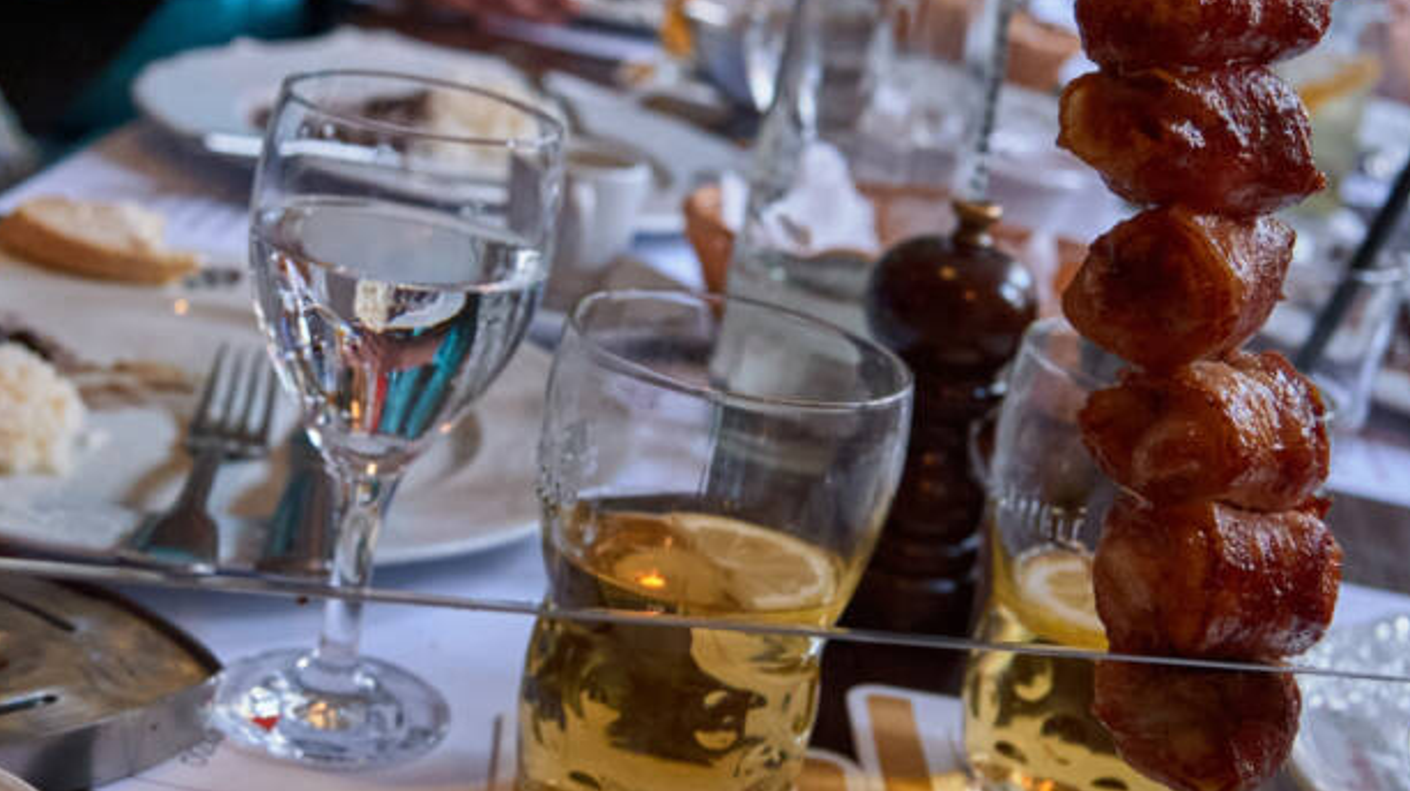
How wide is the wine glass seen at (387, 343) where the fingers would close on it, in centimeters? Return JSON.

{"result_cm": 5.7}

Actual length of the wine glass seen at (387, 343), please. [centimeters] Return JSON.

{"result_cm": 15.9}

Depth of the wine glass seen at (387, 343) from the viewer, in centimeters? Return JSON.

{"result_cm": 68.5}

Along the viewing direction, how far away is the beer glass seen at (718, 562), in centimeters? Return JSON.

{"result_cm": 68.7}

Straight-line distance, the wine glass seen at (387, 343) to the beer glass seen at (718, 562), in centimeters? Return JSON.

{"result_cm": 8.9}

